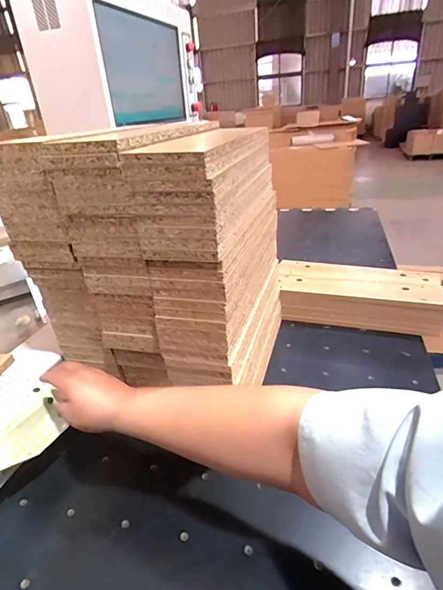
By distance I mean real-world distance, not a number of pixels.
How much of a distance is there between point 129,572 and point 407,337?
63.0 cm

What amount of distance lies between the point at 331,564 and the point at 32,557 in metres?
0.341

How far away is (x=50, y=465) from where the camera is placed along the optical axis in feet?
1.674

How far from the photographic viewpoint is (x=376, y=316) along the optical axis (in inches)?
28.96

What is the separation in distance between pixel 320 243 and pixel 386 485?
1.017 meters

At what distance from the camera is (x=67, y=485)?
478 millimetres

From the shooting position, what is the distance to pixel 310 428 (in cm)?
29.2

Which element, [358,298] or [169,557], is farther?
[358,298]

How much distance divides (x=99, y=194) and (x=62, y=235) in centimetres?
7.7

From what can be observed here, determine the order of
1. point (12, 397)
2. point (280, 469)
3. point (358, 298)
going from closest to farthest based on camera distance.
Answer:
point (280, 469) < point (12, 397) < point (358, 298)

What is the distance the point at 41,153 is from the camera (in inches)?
16.31

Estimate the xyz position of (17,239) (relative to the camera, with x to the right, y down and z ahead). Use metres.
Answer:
(-0.251, -0.066, 0.471)

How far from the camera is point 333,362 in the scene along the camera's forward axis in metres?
0.667

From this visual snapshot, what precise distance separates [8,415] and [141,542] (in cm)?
23.1

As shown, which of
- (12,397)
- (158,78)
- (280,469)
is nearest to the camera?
(280,469)

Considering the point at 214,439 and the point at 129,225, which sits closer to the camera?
the point at 214,439

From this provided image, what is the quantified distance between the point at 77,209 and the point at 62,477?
0.355 m

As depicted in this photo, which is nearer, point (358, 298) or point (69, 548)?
point (69, 548)

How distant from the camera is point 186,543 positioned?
1.299 ft

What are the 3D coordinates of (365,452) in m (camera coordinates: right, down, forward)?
(0.101, 0.111, 0.247)

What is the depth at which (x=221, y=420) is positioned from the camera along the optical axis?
34.3 cm

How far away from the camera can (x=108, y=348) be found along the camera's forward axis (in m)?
0.523

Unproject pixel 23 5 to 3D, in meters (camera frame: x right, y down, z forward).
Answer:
(-0.464, -0.675, 0.954)
